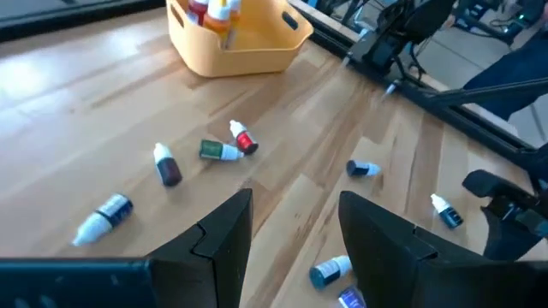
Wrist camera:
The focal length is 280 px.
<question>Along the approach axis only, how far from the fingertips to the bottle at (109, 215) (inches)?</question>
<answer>3.7in in the pointing direction.</answer>
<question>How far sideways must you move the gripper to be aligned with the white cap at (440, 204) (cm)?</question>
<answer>Close to 21.5cm to the right.</answer>
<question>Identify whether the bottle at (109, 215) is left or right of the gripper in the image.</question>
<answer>That's left.</answer>
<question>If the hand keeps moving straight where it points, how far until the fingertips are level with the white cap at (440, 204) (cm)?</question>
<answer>Roughly 23.7cm.</answer>
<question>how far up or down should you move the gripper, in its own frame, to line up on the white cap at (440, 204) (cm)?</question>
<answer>Move the gripper 13.5cm down.</answer>
